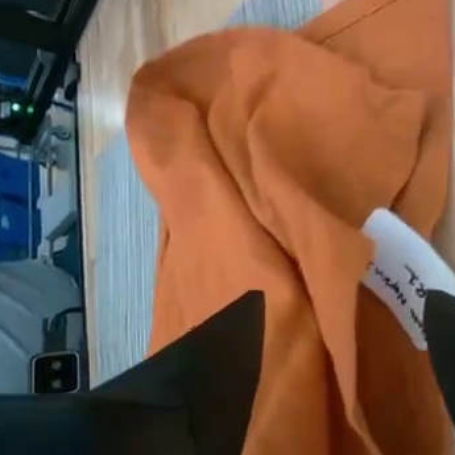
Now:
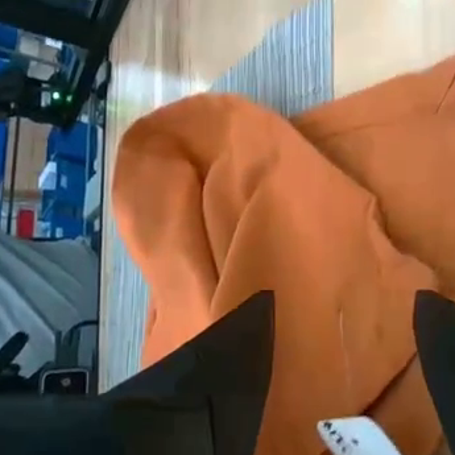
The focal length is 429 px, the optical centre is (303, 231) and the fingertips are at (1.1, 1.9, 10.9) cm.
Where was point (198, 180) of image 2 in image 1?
[201, 115]
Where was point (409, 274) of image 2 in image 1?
[402, 109]
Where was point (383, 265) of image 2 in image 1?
[380, 110]
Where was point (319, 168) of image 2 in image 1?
[321, 58]
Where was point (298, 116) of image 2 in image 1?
[296, 31]
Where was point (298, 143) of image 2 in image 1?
[301, 45]
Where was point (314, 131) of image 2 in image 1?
[312, 37]
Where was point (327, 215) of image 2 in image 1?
[331, 92]
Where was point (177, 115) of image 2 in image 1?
[183, 54]
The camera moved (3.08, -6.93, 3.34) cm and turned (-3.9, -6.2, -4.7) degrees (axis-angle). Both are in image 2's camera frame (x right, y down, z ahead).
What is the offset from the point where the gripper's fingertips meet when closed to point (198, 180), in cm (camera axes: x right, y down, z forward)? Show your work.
Match in image 1: (201, 115)
Lens distortion: small
Corrected for the turn = (201, 115) rotated by (3.9, 6.2, 4.7) degrees = (258, 79)
Shift in y = 79 - 180 = -101 px
Pixels from centre = 79 - 231 = -152 px
Depth = (focal length · move down - pixels from centre · move ahead) / shift = (429 · (-6.93) - (-152) · 3.34) / (-101) = (-2972.97 - (-507.68)) / (-101) = -2465.29 / (-101) = 24.4 cm
Right of the camera = (x - centre x) · depth / focal length = (198 - 303) · 24.4 / 429 = -6.0 cm
Down from the camera = (y - centre y) · depth / focal length = (180 - 231) · 24.4 / 429 = -2.9 cm
From the fingertips = (right, down, depth) - fingertips = (-6.0, -2.9, 24.4) - (1.1, 1.9, 10.9) = (-7.1, -4.8, 13.5) cm
Between the fingers? no
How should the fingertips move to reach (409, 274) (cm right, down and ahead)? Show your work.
Match in image 1: (402, 109)
Lens distortion: small
Corrected for the turn = (402, 109) rotated by (3.9, 6.2, 4.7) degrees = (467, 83)
Shift in y = 83 - 274 = -191 px
Pixels from centre = 83 - 231 = -148 px
Depth = (focal length · move down - pixels from centre · move ahead) / shift = (429 · (-6.93) - (-148) · 3.34) / (-191) = (-2972.97 - (-494.32)) / (-191) = -2478.65 / (-191) = 13.0 cm
Right of the camera = (x - centre x) · depth / focal length = (409 - 303) · 13.0 / 429 = 3.2 cm
Down from the camera = (y - centre y) · depth / focal length = (274 - 231) · 13.0 / 429 = 1.3 cm
From the fingertips = (right, down, depth) - fingertips = (3.2, 1.3, 13.0) - (1.1, 1.9, 10.9) = (2.1, -0.6, 2.1) cm
Between the fingers? no
